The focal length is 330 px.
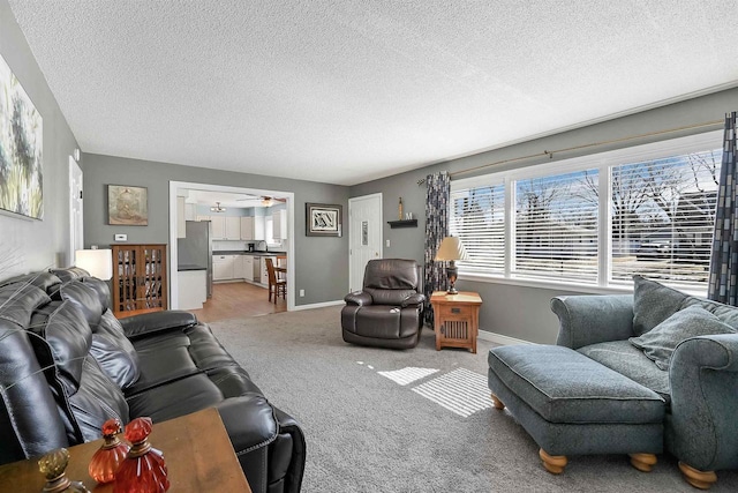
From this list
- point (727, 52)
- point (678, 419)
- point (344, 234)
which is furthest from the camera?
point (344, 234)

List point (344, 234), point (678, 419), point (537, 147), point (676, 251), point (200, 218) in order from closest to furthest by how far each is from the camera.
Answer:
point (678, 419) < point (676, 251) < point (537, 147) < point (344, 234) < point (200, 218)

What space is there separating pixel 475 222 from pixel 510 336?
4.78ft

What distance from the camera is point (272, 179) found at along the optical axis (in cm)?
565

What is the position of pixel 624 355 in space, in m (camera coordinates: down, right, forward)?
(0.69, 1.62, 2.11)

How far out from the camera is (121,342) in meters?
1.86

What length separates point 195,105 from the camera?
9.11ft

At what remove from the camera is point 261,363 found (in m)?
3.28

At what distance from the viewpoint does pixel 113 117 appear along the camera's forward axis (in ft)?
10.00

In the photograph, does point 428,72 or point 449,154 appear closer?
point 428,72

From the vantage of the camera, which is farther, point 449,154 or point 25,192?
point 449,154

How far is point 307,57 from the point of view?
2.07 meters

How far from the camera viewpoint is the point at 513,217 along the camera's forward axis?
3932mm

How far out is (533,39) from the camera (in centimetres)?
190

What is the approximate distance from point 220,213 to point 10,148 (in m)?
8.98

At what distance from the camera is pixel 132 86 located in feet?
8.00

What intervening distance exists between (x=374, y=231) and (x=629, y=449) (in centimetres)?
464

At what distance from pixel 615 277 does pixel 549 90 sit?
187 centimetres

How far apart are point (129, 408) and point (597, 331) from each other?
2858mm

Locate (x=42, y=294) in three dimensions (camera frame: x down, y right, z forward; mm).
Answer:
(210, -1419, 1443)

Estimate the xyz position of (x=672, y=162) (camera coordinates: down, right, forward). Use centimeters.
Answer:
(-71, 256, 280)

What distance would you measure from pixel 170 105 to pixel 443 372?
3315 millimetres

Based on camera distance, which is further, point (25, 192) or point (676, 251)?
point (676, 251)
